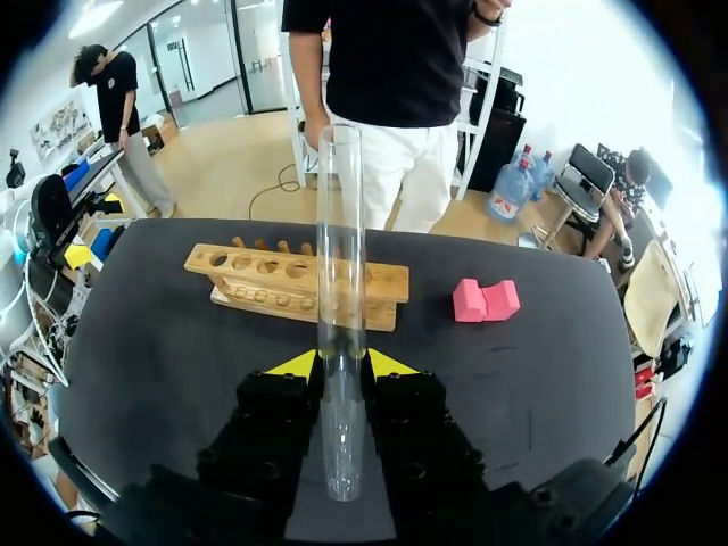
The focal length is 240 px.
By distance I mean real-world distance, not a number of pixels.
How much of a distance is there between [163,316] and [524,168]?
5.947ft

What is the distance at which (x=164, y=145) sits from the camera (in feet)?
8.101

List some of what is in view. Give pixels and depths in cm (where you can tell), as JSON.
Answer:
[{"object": "pink block", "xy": [489, 297], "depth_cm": 27.5}, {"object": "clear glass test tube", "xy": [339, 286]}, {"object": "rack", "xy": [286, 288]}]

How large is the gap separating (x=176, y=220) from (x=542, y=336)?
2.197ft

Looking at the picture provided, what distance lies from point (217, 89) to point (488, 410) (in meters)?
4.631

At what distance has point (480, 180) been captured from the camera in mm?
1547

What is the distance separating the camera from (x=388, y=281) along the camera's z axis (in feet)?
0.705

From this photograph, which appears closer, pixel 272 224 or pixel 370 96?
pixel 272 224

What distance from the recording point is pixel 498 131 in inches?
47.07

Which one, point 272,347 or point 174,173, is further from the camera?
point 174,173

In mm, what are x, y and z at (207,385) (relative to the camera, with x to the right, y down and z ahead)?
(-170, 145, 226)

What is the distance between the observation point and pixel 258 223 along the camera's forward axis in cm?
37.4

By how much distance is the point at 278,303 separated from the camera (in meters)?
0.280

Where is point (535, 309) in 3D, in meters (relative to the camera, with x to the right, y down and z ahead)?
(0.285, 0.069, 0.283)

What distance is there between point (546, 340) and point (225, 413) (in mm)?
438

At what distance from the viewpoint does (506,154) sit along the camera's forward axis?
1.315m

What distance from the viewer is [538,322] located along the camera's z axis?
0.887ft

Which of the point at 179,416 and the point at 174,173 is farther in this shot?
the point at 174,173
